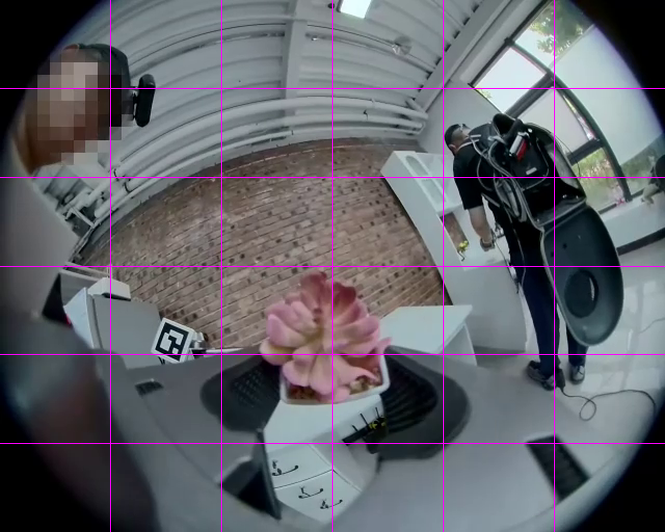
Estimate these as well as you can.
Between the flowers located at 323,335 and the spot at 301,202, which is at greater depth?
The spot at 301,202 is further.
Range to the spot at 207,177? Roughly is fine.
The depth is 41 inches.
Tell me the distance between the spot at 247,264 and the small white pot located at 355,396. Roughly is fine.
Around 43 inches, point to point.
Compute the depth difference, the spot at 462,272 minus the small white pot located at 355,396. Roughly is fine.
39 inches farther.
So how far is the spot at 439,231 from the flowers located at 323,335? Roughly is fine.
Roughly 54 inches in a straight line.
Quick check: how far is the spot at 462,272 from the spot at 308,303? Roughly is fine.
Estimated: 56 inches.
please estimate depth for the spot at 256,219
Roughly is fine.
Somewhere near 41 inches.
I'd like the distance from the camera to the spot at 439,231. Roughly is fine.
About 44 inches from the camera.
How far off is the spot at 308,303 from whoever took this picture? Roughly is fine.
3 inches from the camera.
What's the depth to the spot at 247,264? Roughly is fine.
38 inches from the camera.
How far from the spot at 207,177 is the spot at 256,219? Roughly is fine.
Around 27 inches, point to point.
